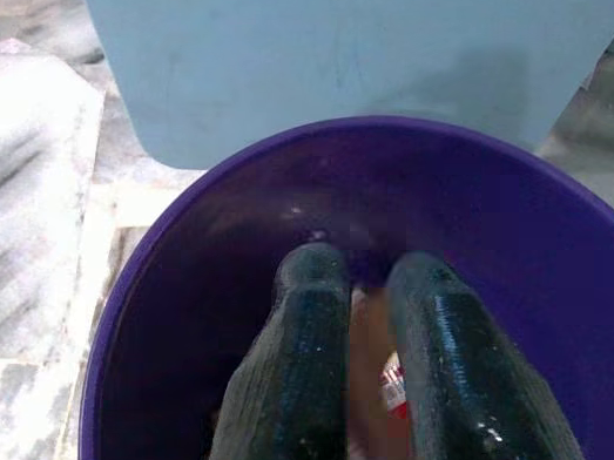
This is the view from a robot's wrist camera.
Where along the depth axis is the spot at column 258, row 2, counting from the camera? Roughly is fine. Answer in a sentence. Looking through the camera, the spot at column 258, row 2 is about 26 centimetres away.
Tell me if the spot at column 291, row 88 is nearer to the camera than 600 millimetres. Yes
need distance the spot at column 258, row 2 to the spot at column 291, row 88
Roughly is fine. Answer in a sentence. The segment joining the spot at column 258, row 2 and the spot at column 291, row 88 has a length of 6 centimetres.
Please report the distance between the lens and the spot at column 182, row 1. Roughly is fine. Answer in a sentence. The range from the camera to the spot at column 182, row 1 is 26 centimetres.
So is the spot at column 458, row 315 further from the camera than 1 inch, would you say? Yes
